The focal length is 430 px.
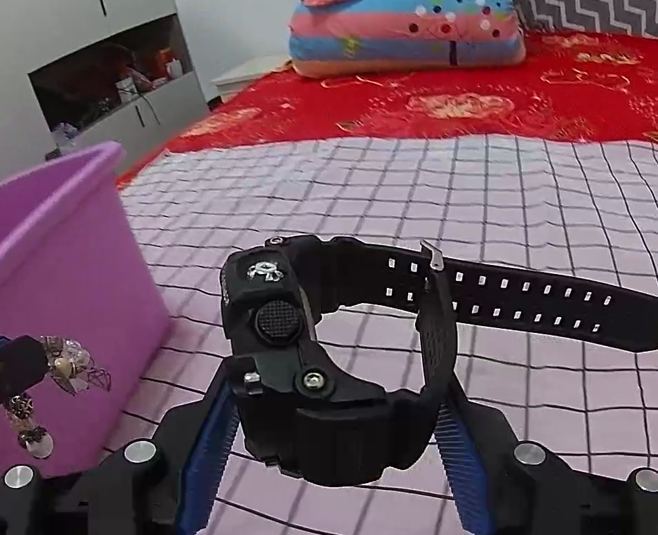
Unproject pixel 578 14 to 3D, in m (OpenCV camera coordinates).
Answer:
(0.940, -0.966, 1.198)

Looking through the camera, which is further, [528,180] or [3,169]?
[3,169]

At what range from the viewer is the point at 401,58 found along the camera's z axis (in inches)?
39.30

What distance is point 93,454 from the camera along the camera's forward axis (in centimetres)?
28.7

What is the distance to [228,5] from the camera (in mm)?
1923

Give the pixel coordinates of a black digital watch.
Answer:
[317, 354]

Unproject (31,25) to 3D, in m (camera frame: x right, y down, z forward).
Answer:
(-1.264, -1.029, 1.253)

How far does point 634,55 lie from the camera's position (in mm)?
999

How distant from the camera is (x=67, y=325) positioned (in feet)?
0.884

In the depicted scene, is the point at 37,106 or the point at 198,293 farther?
the point at 37,106

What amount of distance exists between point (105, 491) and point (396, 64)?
1.138 metres

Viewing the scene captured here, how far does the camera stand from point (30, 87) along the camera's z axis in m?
1.342

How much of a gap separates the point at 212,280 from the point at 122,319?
13.2 centimetres

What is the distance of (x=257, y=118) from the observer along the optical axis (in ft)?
3.115

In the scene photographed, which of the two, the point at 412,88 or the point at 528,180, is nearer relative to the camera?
the point at 528,180

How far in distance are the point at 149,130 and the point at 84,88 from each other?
18.32 inches

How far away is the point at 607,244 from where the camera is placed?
0.378 metres

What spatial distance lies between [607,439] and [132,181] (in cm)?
87.7
